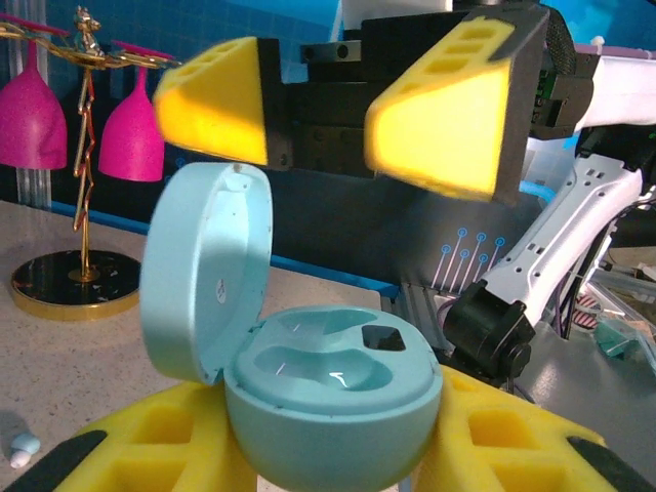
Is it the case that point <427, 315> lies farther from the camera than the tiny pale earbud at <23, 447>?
Yes
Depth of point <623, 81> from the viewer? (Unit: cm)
32.2
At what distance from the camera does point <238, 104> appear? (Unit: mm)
172
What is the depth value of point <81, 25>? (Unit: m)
0.407
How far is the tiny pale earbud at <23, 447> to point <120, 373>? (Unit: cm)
10.9
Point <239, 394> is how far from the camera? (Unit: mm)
61
